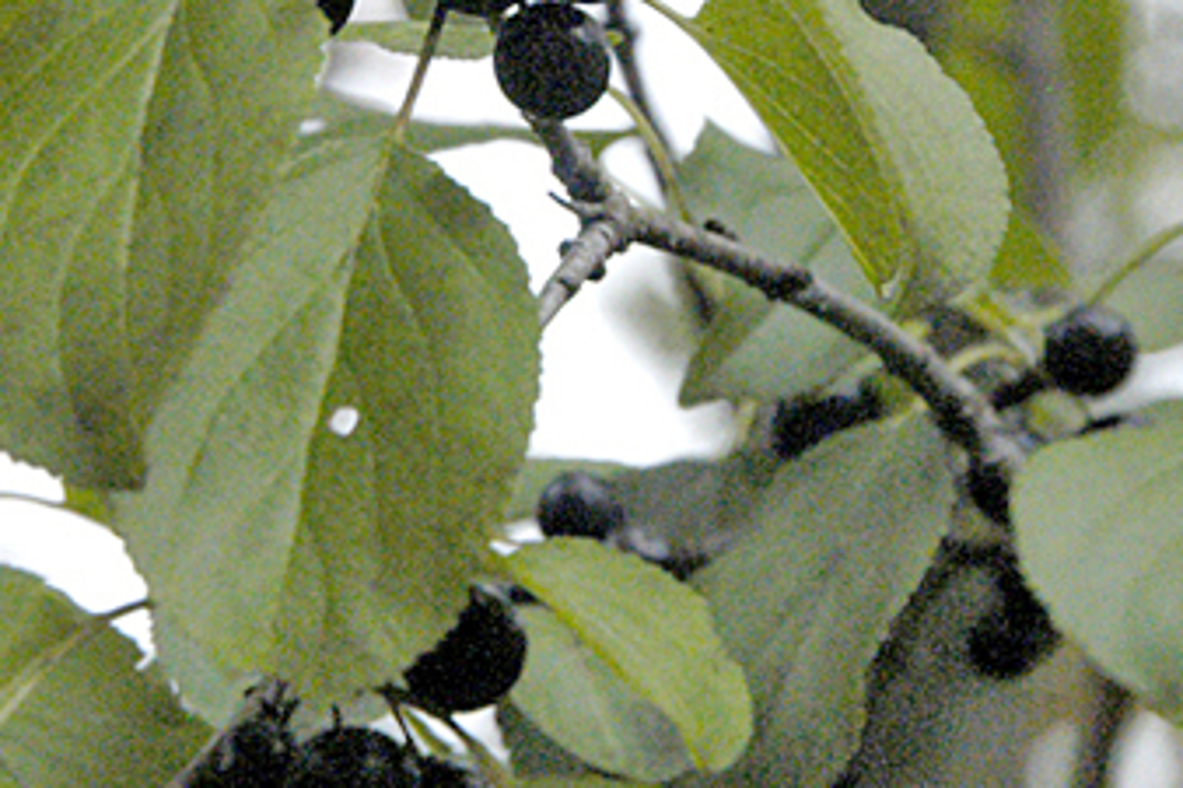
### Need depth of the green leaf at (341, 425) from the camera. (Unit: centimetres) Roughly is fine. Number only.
22

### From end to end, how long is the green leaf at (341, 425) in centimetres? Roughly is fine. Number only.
3

